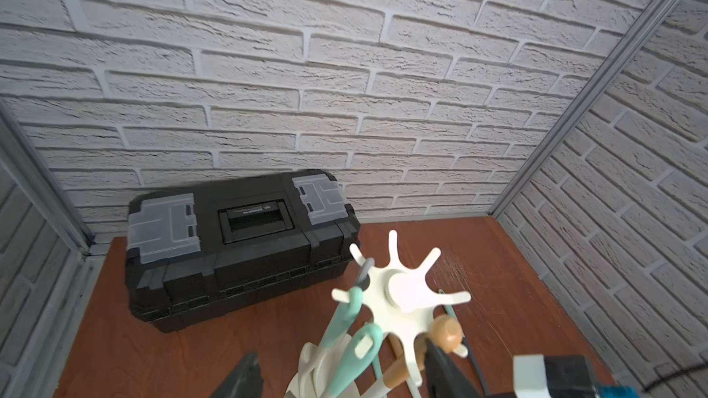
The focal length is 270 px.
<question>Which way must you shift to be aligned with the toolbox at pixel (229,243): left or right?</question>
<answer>Left</answer>
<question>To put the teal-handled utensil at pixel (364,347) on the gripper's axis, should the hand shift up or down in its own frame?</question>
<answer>Down</answer>
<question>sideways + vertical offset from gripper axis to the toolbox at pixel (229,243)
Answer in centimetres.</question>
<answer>Left 19.8 centimetres, down 17.0 centimetres</answer>
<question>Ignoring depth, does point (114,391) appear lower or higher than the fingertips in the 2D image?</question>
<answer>Lower</answer>
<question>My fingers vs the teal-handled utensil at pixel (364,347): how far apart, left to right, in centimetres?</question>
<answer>Right 1.2 centimetres</answer>
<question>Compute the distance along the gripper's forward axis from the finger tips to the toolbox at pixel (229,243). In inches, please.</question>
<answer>12.4 inches</answer>
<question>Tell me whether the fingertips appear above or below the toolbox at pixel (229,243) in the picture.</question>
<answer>Below</answer>
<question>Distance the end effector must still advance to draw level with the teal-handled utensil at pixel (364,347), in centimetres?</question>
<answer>5.5 centimetres</answer>
